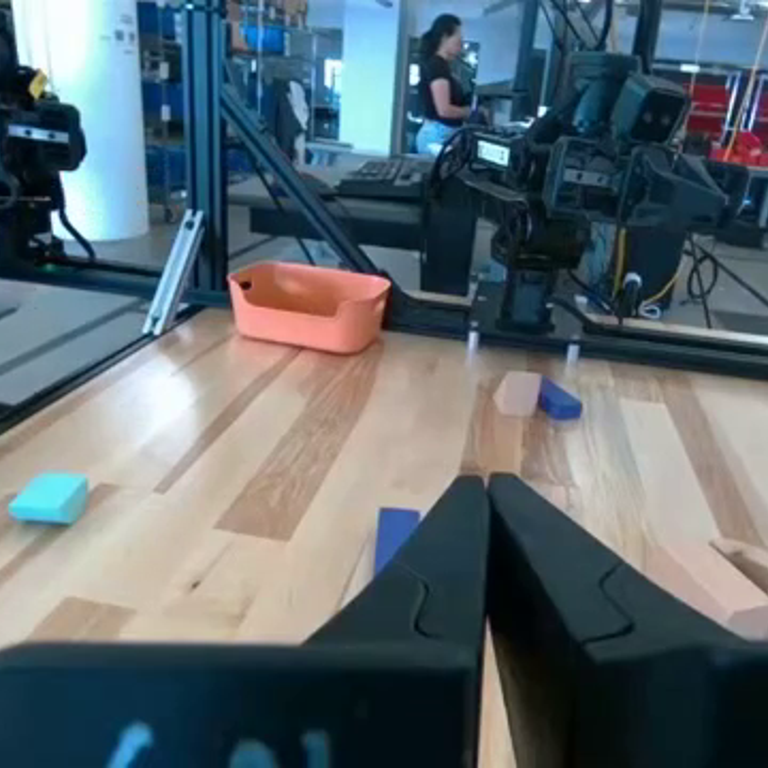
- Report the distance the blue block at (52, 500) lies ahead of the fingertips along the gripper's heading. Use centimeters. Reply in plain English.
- The approach-axis offset between the TCP and the blue block at (52, 500) is 25.2 cm.
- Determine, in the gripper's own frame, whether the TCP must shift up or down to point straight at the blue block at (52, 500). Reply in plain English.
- For pointing at the blue block at (52, 500), the required vertical shift in the end effector's frame is down.
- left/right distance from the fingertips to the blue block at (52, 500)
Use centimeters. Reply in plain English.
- The lateral offset of the blue block at (52, 500) from the gripper fingertips is 21.9 cm to the left.
